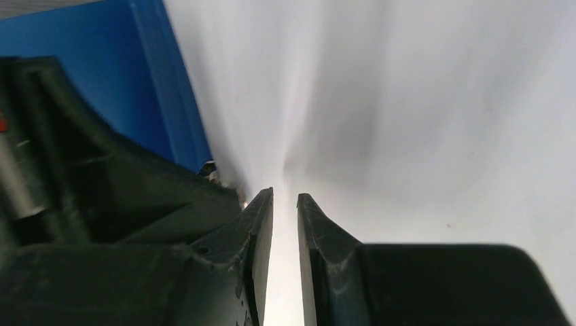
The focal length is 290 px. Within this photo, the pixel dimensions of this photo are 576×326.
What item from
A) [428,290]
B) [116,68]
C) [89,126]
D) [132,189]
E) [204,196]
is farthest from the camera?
[116,68]

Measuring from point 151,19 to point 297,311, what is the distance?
0.216 meters

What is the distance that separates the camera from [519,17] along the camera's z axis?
0.111 metres

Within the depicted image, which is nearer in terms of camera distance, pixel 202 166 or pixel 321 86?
pixel 321 86

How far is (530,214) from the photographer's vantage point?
13.3 cm

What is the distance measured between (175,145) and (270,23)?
10.5 cm

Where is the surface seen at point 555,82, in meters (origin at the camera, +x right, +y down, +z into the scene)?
(0.104, -0.032, 0.114)

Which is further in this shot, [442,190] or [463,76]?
[442,190]

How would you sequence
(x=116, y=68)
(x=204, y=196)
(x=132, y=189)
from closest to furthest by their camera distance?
(x=132, y=189) < (x=204, y=196) < (x=116, y=68)

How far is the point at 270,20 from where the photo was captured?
148 mm

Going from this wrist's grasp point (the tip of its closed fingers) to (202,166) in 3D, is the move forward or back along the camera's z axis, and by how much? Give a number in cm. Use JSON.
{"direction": "forward", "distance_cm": 4.9}

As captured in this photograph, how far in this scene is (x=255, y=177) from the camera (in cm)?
18.5

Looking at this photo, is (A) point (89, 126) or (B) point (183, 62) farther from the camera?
(B) point (183, 62)

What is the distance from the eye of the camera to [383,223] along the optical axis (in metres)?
0.163

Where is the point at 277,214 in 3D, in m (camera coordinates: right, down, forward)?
(-0.008, 0.032, 0.189)

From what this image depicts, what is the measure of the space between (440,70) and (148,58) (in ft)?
0.545

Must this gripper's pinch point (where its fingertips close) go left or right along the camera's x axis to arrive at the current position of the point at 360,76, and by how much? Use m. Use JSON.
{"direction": "right", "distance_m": 0.037}

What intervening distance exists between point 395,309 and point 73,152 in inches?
4.70

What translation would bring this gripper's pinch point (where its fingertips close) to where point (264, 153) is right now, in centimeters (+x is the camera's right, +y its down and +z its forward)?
(-1.2, -2.3, 2.7)

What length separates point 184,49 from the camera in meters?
0.172

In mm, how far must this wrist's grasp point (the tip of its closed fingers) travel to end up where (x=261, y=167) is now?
38

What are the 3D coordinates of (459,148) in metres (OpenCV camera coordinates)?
(0.079, -0.007, 0.135)

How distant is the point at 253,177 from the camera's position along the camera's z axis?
0.186 metres

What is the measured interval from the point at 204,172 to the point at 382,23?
0.139 meters

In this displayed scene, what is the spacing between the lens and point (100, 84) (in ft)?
0.658

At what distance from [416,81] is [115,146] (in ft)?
0.431

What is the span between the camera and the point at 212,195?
0.527ft
